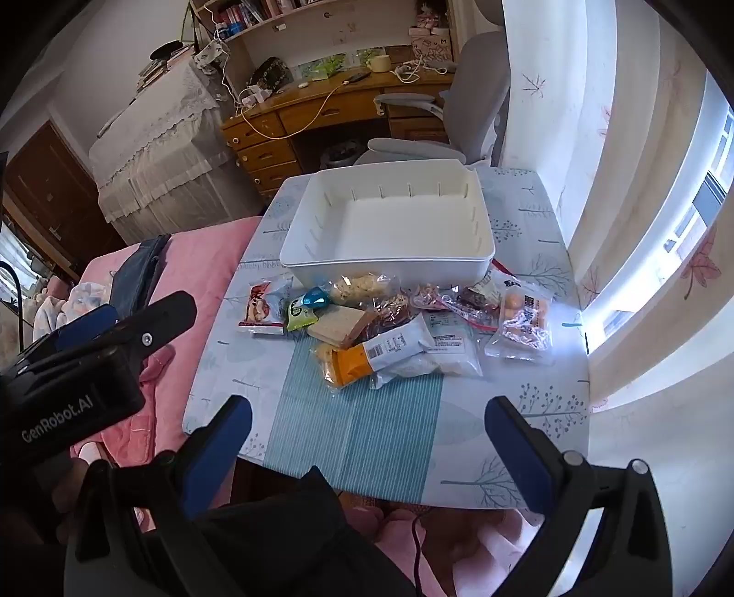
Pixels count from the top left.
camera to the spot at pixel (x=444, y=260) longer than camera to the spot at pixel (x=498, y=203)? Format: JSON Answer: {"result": false}
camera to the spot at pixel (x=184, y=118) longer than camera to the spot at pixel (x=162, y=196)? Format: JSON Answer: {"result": false}
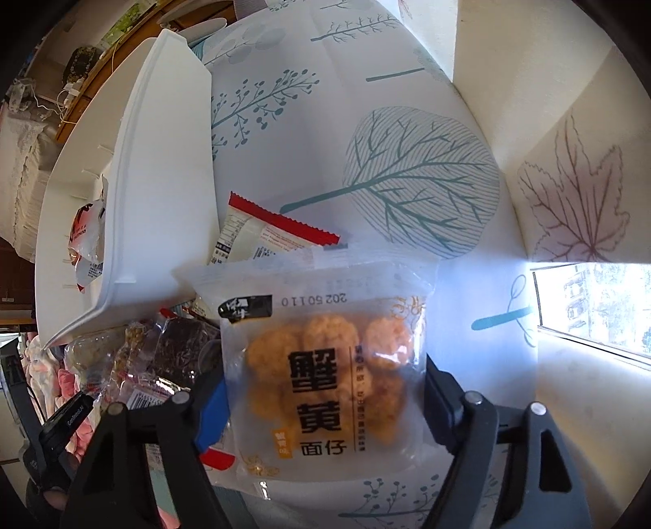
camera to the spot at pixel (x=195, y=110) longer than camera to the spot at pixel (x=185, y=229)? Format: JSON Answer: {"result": true}
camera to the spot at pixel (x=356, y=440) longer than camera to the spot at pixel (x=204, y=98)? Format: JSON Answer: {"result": false}
